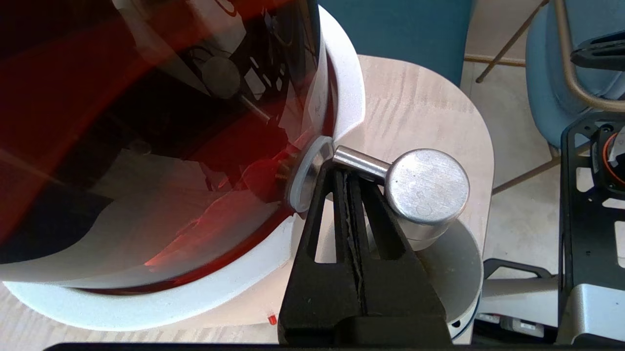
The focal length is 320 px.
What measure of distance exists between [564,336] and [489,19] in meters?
1.128

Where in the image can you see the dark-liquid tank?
[146,122]

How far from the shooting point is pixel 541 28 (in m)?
0.802

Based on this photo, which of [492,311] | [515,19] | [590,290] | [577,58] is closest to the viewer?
[577,58]

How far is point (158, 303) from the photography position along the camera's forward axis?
12.2cm

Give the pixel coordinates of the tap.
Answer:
(429, 188)

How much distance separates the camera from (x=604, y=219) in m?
0.374

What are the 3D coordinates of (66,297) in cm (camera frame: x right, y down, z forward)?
(-10.3, 4.9, 13.0)

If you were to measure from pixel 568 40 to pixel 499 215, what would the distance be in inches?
22.59

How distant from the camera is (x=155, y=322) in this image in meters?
0.119

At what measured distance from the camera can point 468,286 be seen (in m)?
0.196

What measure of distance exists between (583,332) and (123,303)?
1.387ft

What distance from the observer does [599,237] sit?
1.203ft

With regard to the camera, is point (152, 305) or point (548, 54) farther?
point (548, 54)

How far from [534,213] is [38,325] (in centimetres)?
125.4

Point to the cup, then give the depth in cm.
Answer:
(464, 272), 20.3 cm

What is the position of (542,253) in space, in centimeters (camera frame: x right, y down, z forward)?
(71.9, 23.1, 98.7)

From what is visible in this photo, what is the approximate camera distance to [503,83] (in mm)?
1228

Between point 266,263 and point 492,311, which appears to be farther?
point 492,311

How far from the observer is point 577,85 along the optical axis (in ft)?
2.026
